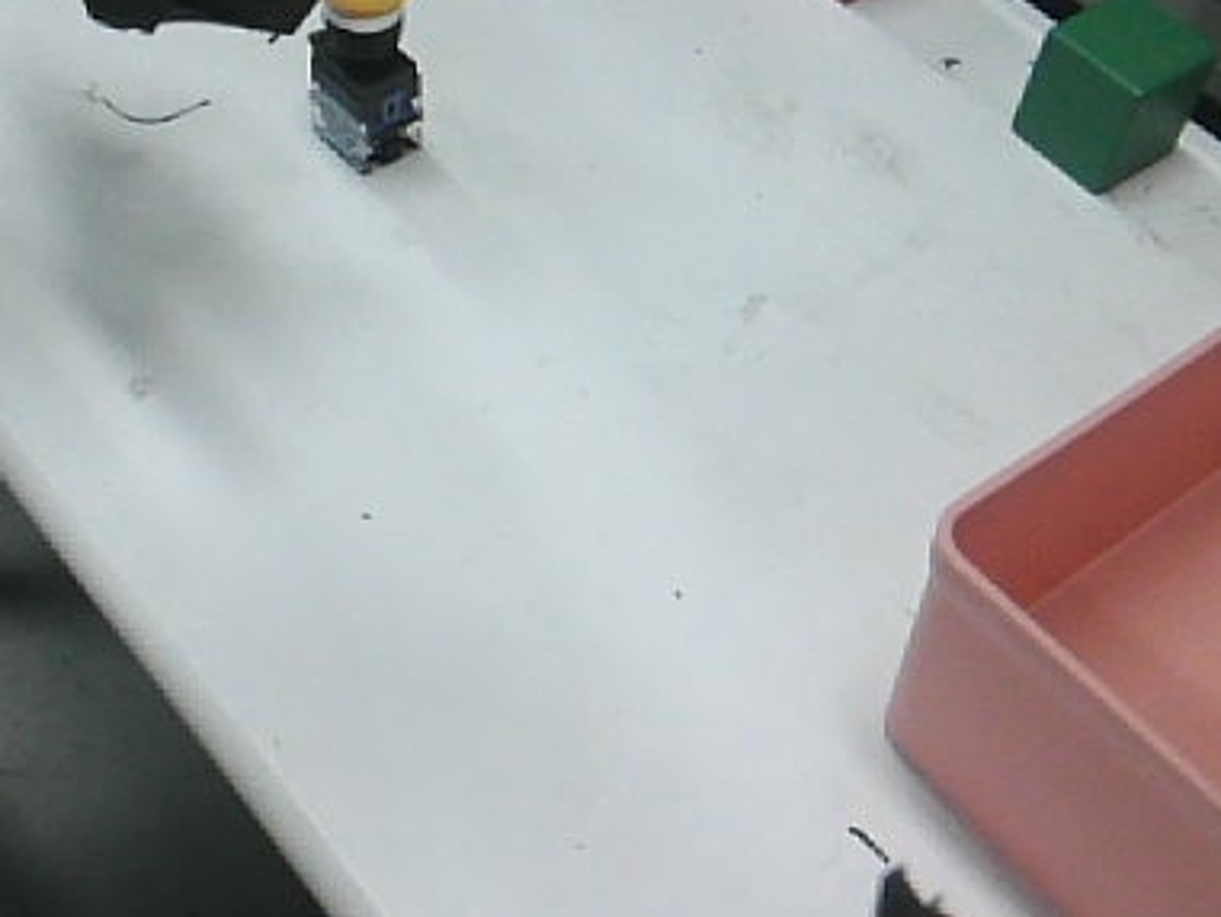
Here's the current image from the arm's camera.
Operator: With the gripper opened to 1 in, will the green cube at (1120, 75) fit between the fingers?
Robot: No.
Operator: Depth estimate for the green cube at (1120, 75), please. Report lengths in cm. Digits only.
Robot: 58.9
